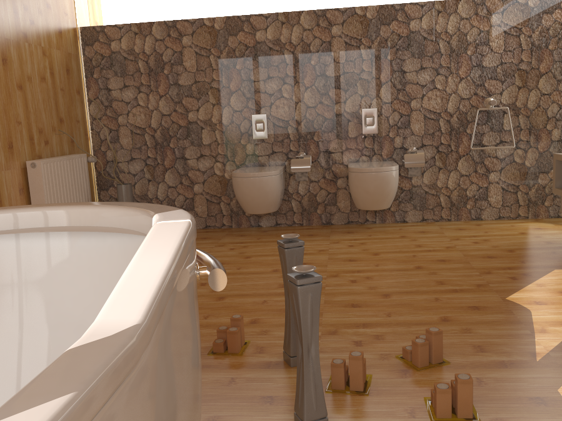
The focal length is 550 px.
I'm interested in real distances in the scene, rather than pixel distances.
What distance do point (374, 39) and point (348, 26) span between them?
0.23 m

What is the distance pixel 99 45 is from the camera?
4.52 metres

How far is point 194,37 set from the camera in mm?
4422

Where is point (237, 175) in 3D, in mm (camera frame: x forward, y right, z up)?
(4096, -323, 261)

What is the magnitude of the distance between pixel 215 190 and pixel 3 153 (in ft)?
5.44

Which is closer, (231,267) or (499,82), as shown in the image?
(231,267)

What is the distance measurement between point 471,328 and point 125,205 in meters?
1.54

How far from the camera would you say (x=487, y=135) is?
14.1 feet

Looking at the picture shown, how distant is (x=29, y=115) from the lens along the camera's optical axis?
3.79 meters

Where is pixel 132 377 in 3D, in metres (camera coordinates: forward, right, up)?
(0.78, -0.21, -0.24)

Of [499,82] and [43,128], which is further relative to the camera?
[499,82]

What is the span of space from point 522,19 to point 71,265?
3.90m

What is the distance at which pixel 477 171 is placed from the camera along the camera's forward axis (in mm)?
4363

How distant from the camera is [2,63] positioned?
3.50 metres

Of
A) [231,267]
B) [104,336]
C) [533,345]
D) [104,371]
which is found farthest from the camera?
[231,267]

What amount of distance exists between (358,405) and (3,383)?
101cm

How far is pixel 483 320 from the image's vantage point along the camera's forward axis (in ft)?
7.74

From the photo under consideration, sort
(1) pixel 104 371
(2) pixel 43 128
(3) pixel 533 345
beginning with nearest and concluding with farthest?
(1) pixel 104 371, (3) pixel 533 345, (2) pixel 43 128

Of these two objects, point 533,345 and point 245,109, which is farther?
point 245,109

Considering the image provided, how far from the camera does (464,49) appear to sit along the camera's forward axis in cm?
422

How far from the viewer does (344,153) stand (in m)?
4.45

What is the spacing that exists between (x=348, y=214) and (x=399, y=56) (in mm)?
1300

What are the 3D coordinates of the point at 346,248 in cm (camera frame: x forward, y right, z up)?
(376, 44, -26)
